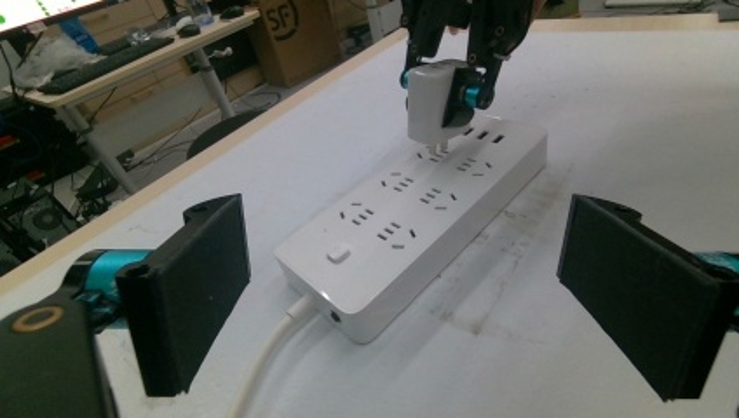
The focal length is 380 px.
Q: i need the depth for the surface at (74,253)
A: 36.1 cm
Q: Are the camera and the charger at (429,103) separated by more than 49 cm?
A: No
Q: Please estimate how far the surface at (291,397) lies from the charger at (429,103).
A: 19.7 cm
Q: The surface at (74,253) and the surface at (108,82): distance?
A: 121.3 cm
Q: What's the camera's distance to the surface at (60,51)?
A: 146.3 cm
